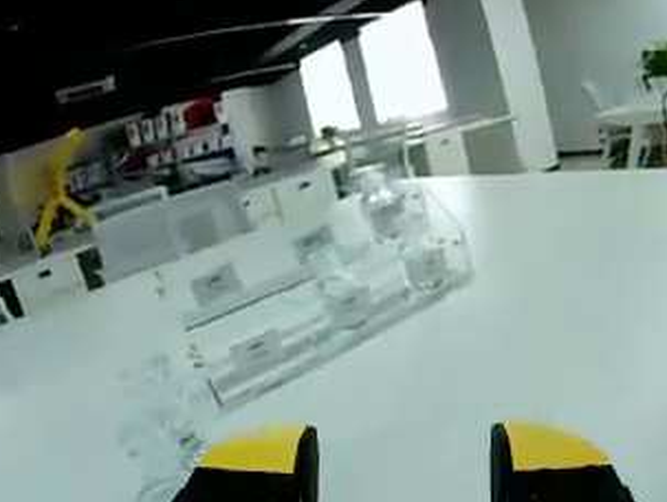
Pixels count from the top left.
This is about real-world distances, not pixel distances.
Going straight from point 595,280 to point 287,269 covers 32.7 centimeters.
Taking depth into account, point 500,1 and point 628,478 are 491.7 centimeters apart.
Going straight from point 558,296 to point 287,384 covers 28.4 centimeters.
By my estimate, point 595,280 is 43.3 centimeters from the camera.
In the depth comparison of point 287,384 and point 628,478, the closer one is point 628,478.
